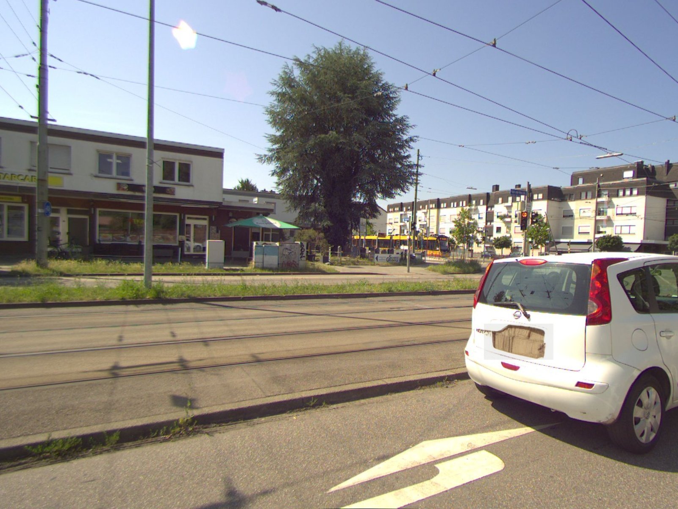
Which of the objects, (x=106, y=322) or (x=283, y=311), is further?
(x=283, y=311)

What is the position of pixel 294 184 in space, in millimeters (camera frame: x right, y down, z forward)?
(-3818, -5852, 37012)

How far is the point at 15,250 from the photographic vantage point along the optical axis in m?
24.6

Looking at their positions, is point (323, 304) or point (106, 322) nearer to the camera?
point (106, 322)

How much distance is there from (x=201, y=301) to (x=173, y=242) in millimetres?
19763

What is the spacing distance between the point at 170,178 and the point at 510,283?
25366 mm

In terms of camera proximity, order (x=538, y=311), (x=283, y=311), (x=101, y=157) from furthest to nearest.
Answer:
(x=101, y=157), (x=283, y=311), (x=538, y=311)

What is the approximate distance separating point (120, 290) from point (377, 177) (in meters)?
29.6

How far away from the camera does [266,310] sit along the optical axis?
9.04 meters

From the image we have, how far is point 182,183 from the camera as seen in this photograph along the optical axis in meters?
26.3

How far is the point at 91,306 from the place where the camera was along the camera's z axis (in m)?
8.90

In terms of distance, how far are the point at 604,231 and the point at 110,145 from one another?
67.1 m

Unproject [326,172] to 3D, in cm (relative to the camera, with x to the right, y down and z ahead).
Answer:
(-105, -702, 3739)

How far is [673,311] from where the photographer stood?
341 centimetres

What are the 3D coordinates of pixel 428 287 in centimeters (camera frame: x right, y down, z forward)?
(291, 104, 1337)

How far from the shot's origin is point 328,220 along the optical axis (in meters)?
34.9

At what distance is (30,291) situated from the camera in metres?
9.23

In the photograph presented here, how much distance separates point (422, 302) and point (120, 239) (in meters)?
22.4

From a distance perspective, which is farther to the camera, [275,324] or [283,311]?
[283,311]

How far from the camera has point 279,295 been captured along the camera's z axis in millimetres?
11083

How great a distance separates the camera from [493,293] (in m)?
4.10

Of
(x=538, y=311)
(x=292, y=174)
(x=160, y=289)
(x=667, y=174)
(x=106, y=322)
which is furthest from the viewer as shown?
(x=667, y=174)

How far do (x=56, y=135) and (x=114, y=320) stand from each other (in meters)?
20.7
